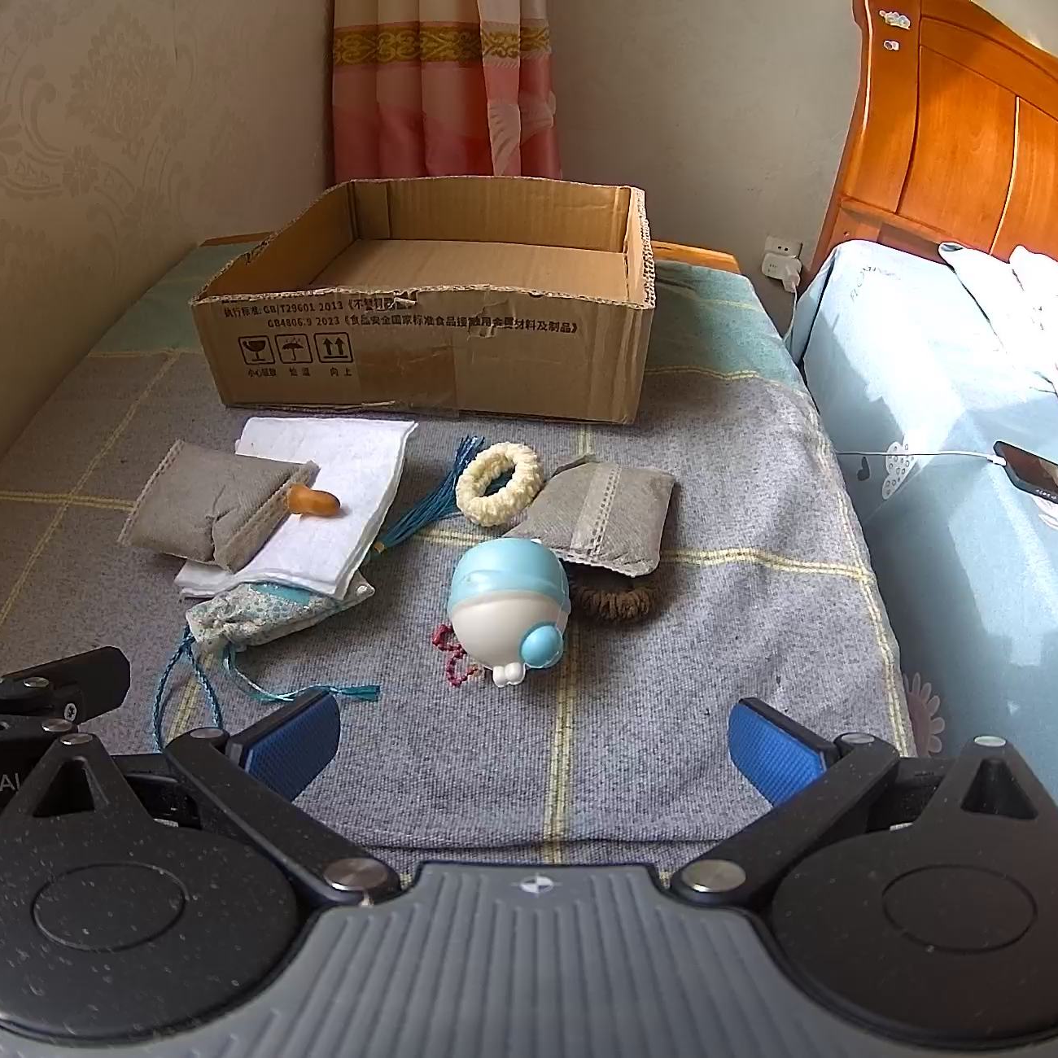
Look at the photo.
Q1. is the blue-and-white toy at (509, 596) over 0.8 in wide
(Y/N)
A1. Y

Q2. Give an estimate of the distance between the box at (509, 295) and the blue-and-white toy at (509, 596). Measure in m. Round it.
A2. 0.15 m

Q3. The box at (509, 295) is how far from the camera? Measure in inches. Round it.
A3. 11 in

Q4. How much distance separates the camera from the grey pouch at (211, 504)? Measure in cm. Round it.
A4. 25 cm

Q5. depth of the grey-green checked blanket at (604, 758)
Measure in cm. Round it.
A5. 21 cm

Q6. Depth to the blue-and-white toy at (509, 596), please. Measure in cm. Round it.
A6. 21 cm

